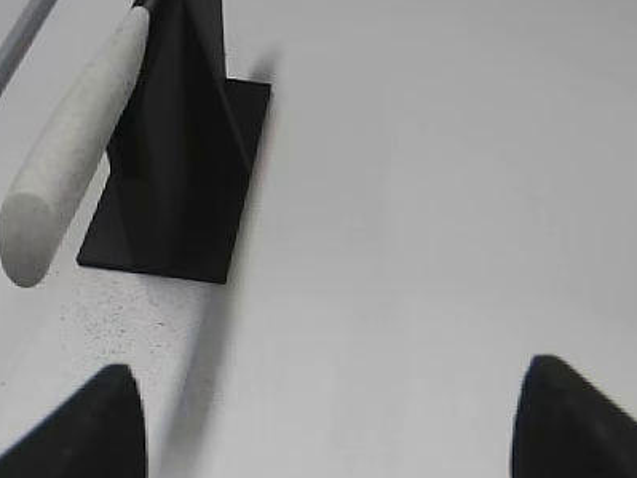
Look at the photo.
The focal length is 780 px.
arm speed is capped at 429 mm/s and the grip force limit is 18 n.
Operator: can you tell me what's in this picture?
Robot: a black stand and a pale grey rod with a rounded end are at the upper left of a mostly empty light surface, with dark gripper fingers at the bottom corners.
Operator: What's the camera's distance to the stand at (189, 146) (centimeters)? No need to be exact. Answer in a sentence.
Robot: That's 42 cm.
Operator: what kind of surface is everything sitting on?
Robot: a plain, pale grey-white surface
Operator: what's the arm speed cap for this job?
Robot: 429 mm/s
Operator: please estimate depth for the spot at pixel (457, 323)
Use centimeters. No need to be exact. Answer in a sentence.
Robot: It's roughly 41 cm from the lens.
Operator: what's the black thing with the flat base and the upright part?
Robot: it looks like a black stand.
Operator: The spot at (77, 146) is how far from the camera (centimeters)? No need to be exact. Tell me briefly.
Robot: 27 cm.
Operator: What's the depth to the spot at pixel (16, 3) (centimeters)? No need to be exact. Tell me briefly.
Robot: Estimated at 54 cm.
